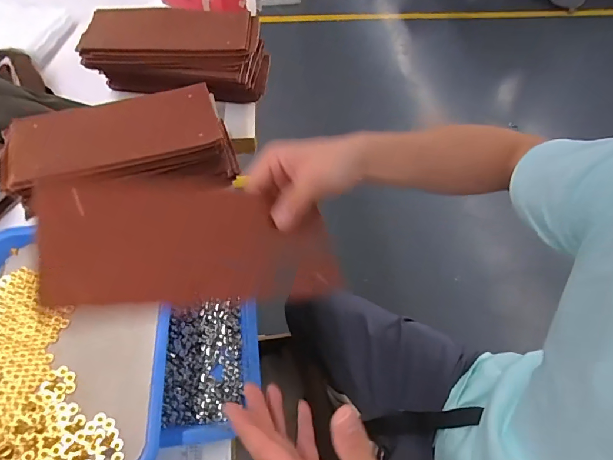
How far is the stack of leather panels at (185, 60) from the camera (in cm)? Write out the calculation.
Edges: (76, 49), (270, 59)
Actual size ≈ 32.6 cm
Size in pixels = √((270 − 76)² + (59 − 49)²) = 194 px
Focal length ≈ 380 px
Distance = focal length × actual size ÷ size in pixels = 380 × 32.6 ÷ 194 = 63.9 cm
